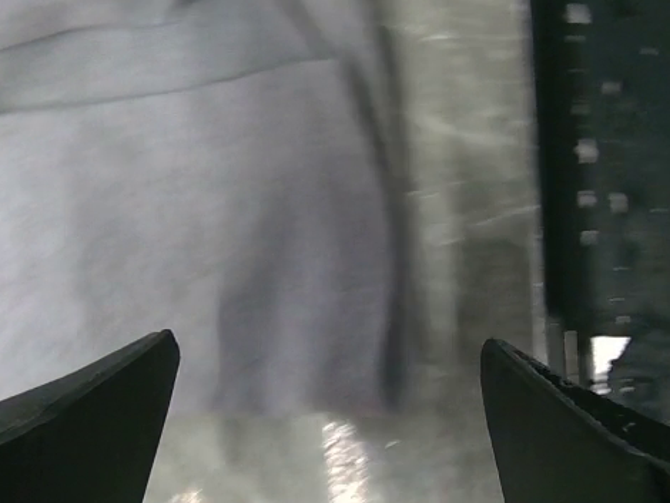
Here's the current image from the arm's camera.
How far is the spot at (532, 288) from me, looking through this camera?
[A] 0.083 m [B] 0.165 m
[B] 0.165 m

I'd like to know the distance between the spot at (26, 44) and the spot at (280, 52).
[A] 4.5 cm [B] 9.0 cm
[B] 9.0 cm

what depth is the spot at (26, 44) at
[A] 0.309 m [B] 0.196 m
[B] 0.196 m

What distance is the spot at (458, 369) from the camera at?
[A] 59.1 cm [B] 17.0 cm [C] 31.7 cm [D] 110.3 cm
[B] 17.0 cm

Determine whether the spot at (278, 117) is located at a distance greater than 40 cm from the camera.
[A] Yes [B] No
[B] No

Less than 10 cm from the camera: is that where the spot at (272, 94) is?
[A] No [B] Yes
[A] No

